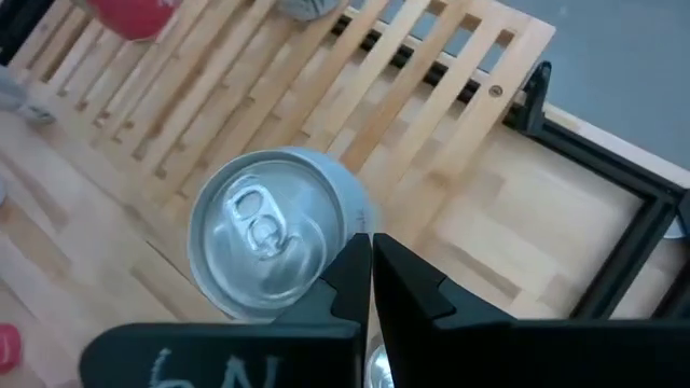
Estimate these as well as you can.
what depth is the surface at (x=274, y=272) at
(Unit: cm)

Approximately 11.2 cm.

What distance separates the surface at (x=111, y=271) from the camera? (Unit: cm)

The surface at (x=111, y=271) sits about 45.6 cm away.

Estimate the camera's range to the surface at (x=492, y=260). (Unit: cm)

The depth is 35.9 cm.

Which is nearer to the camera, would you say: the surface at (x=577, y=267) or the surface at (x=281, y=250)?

The surface at (x=281, y=250).

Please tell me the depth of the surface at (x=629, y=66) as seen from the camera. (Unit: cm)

Close to 113.7 cm.

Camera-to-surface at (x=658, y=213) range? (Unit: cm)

Maybe 31.7 cm.

